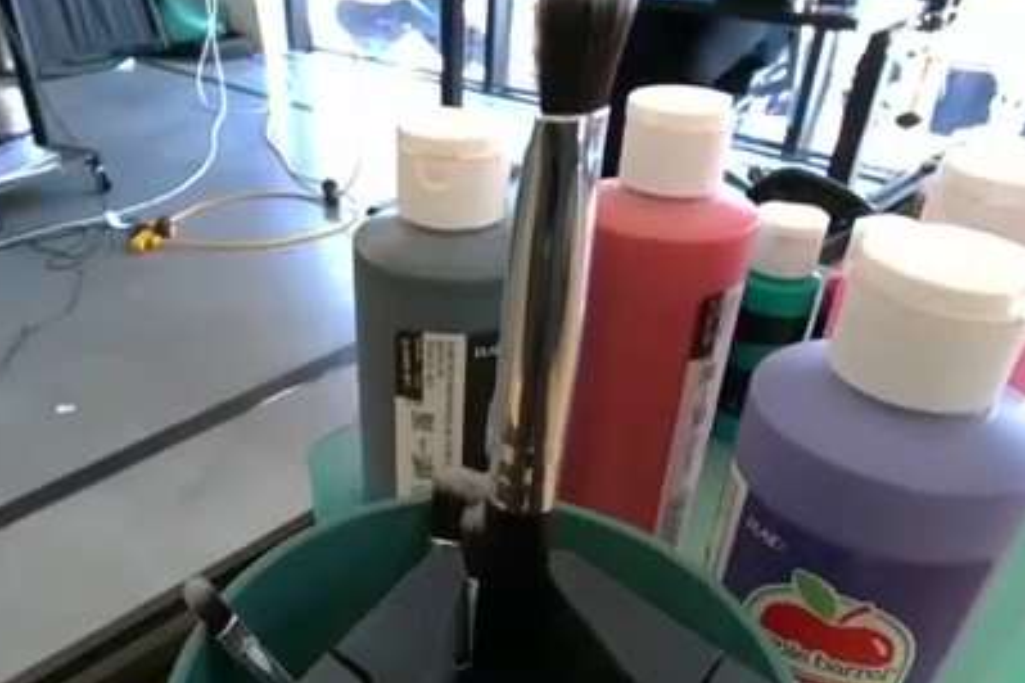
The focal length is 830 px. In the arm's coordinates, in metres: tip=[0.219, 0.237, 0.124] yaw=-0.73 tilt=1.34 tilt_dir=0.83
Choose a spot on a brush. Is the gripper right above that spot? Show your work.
Brush: pixel (545, 258)
Spot straight below the gripper: (495, 587)
Gap right in the image ~ 0.001 m
Gap up in the image ~ -0.006 m (measured in the arm's xy plane; from this camera angle, the point appears above the landing spot)
Image right, in the arm's axes = (cos(yaw), sin(yaw)) = (cos(-0.73), sin(-0.73)) = (0.745, -0.667)
Image up, in the arm's axes = (-sin(yaw), cos(yaw)) = (0.667, 0.745)
Move = gap right * image right + gap up * image up = 0.001 * (0.745, -0.667) + (-0.006) * (0.667, 0.745) = (-0.003, -0.005) m
Target = tip + move = (0.219, 0.237) + (-0.003, -0.005) = (0.216, 0.232) m
Distance to move = sqrt((-0.003)**2 + (-0.005)**2) = 0.006 m
Lined up (within 0.02 m)? 0.006 < 0.02, so yes
